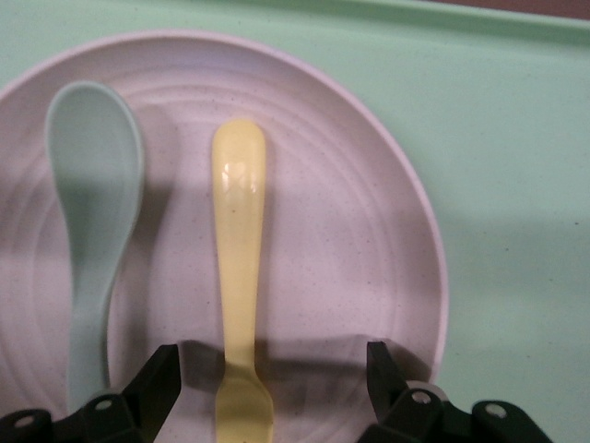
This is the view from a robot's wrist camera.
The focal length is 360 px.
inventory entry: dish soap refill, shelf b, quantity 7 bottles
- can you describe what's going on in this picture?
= a pale pink plate sits on a light green tray, with a grayish green spoon and a yellow utensil lying on it. the black fingers of a gripper reach in from the bottom, one on each side of the yellow utensil.
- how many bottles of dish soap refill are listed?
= the entry lists 7 bottles of dish soap refill.
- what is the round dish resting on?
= the pink plate is resting on a light green tray.
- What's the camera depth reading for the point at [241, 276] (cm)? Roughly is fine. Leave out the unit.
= 14
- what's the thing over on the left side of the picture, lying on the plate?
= it's a grayish green spoon.
